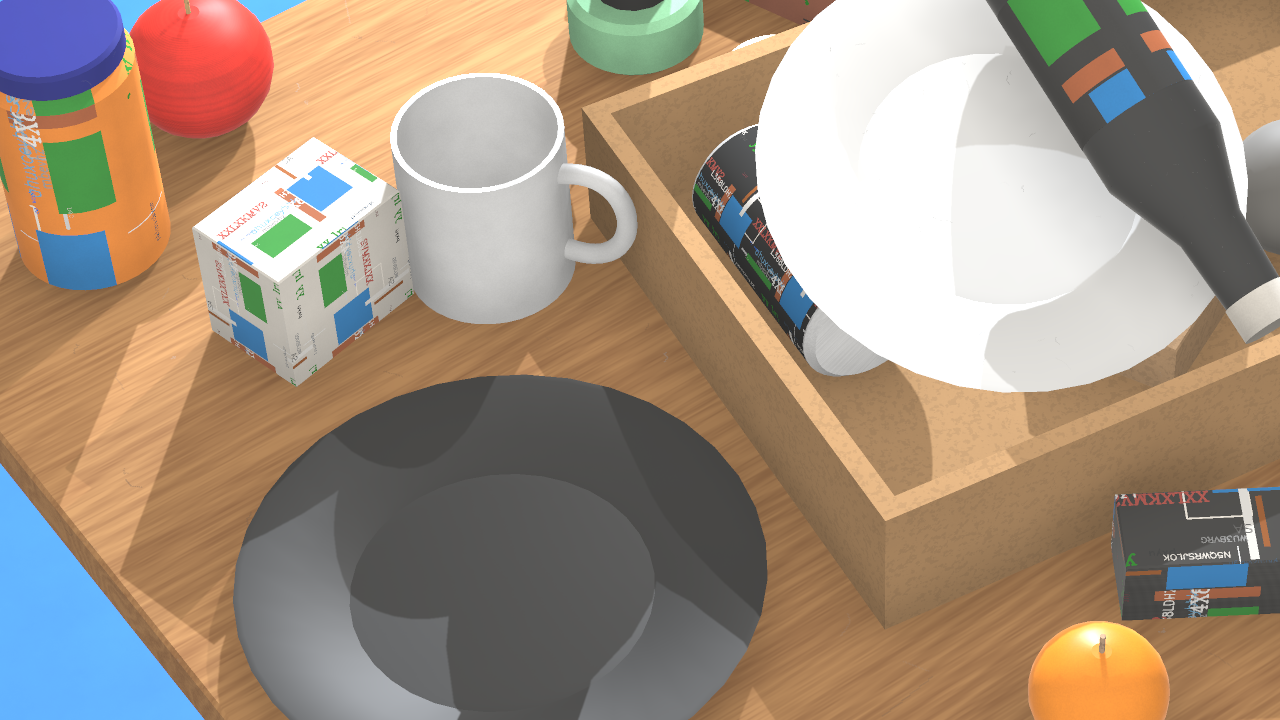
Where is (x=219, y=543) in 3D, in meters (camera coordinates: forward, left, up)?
(1.625, 0.194, -0.085)

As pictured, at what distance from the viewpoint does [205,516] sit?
163.6 centimetres

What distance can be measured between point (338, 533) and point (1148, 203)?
40.1cm

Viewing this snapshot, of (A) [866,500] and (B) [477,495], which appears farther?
(B) [477,495]

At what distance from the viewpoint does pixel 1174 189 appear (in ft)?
5.245

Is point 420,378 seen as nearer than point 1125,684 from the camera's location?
No

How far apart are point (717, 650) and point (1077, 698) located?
16.6 cm

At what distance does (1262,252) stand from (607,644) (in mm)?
349

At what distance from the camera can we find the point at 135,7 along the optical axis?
304.4cm

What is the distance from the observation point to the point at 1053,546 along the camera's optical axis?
1.590 meters

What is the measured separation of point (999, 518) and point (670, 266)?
0.706 ft

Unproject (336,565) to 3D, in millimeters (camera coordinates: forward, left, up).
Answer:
(1603, 139, -94)

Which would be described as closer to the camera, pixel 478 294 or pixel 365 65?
pixel 478 294

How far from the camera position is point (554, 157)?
1661 millimetres

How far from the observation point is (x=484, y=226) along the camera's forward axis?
5.455ft

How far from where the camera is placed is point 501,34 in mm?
1855

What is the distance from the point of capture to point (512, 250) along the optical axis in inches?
66.07
